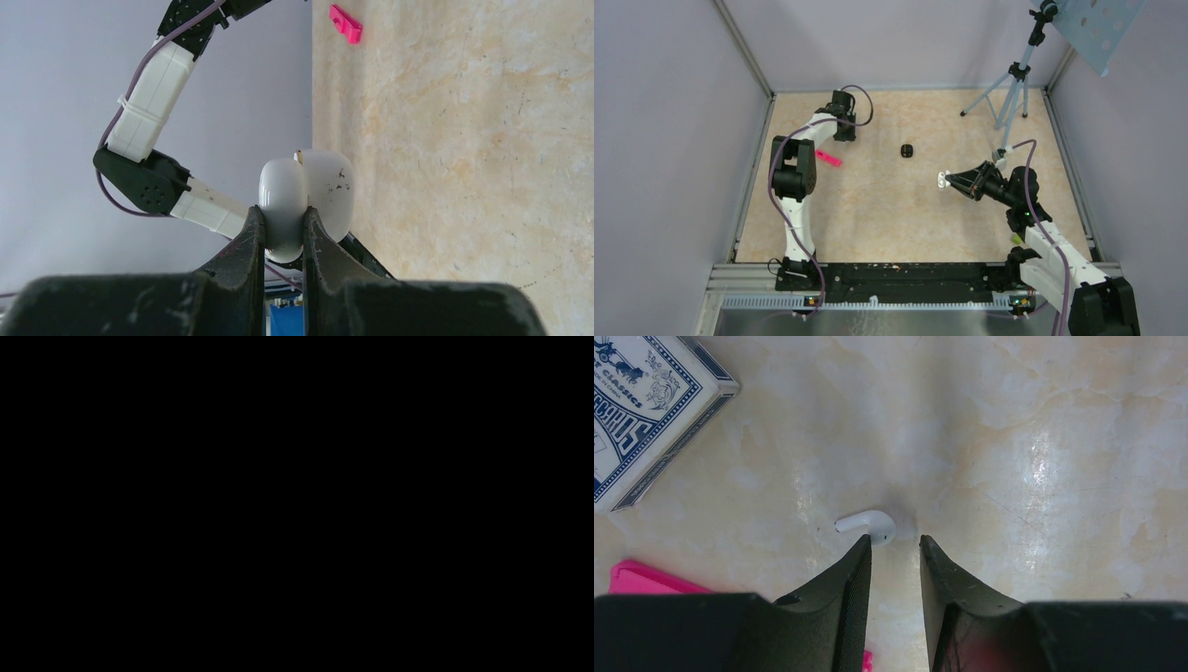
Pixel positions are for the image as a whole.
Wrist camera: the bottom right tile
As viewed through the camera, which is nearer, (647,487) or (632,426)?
(632,426)

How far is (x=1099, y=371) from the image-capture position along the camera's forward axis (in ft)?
0.43

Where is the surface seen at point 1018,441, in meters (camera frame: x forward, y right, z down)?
(0.143, 0.058, -0.030)

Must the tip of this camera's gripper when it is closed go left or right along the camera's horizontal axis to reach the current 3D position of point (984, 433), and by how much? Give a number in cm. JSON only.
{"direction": "right", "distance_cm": 4.1}

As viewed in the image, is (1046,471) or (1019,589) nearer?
(1046,471)

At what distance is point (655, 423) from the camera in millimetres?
127

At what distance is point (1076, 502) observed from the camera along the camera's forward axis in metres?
0.15

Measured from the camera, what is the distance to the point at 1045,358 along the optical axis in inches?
5.16

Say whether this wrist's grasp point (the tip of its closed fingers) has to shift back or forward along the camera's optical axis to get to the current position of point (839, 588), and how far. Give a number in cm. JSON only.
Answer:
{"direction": "back", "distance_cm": 6.4}

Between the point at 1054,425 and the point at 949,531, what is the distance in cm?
7.1

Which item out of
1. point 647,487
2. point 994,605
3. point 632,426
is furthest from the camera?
point 647,487

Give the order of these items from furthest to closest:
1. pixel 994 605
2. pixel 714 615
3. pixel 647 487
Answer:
pixel 647 487
pixel 994 605
pixel 714 615

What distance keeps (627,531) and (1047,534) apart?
229 millimetres

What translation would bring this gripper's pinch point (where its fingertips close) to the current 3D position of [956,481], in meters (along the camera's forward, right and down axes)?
(0.002, 0.030, -0.030)

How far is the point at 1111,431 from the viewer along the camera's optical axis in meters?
0.14

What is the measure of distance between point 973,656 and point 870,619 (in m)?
0.14

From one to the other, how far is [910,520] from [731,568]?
107 millimetres

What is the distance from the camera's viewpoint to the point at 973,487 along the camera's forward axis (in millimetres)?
151

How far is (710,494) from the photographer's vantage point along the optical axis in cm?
15.8

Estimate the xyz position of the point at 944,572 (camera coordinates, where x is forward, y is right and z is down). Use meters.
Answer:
(0.101, 0.016, 0.023)

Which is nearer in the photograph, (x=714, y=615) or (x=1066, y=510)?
(x=714, y=615)

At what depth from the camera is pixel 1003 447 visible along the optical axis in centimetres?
14.5

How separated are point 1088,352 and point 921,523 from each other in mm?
107

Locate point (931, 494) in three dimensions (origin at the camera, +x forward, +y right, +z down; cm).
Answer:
(15.4, 1.8, -0.4)

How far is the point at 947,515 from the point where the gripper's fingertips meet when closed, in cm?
3.1

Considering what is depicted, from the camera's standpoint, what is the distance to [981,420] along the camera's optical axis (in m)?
0.14

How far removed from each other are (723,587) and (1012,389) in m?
0.19
